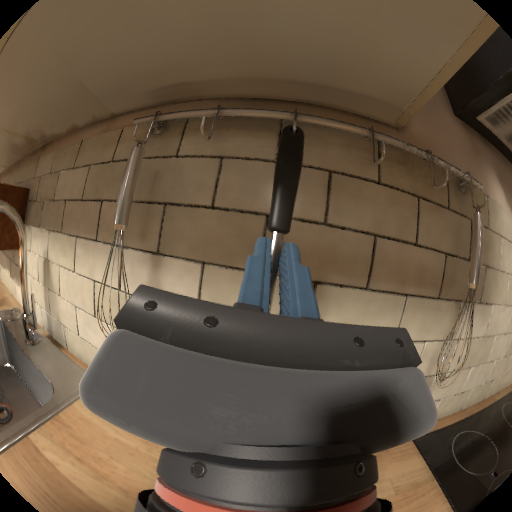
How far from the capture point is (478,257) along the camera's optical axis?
0.160 meters

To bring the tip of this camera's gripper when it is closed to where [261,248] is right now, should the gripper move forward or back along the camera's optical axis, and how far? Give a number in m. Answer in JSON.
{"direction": "back", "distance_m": 0.022}

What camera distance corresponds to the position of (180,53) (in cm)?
15.2

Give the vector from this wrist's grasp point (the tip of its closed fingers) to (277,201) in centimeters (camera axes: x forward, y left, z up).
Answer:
(0.4, -0.2, 4.0)

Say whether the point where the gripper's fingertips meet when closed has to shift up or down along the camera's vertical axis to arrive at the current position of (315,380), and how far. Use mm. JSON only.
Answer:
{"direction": "down", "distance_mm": 37}

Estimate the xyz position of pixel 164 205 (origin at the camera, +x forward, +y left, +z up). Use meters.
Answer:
(0.270, 0.134, 0.074)

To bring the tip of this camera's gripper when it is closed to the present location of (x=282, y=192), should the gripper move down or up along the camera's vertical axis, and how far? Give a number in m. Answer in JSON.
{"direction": "up", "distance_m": 0.048}

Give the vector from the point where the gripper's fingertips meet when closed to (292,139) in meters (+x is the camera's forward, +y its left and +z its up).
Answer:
(0.018, -0.020, 0.108)

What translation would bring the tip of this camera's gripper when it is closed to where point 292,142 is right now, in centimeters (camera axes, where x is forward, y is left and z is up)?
(1.7, -2.0, 10.4)

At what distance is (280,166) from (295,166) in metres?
0.013

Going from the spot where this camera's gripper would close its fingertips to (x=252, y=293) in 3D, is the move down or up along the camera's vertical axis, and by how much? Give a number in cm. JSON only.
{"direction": "down", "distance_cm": 2.1}

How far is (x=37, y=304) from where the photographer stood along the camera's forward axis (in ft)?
1.091

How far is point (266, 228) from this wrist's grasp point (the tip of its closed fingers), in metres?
0.109

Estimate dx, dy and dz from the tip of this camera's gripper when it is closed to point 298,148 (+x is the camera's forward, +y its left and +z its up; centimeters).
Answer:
(1.6, -2.5, 9.7)

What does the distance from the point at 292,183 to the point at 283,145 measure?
1.72 inches

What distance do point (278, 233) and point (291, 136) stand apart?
0.332ft

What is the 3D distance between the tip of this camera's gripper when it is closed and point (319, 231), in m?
0.120

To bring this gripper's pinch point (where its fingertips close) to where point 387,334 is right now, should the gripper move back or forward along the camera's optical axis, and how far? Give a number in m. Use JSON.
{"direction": "back", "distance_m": 0.089}

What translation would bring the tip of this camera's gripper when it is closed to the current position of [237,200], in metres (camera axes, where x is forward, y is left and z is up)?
(0.106, 0.039, 0.069)

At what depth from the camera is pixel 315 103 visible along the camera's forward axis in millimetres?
242
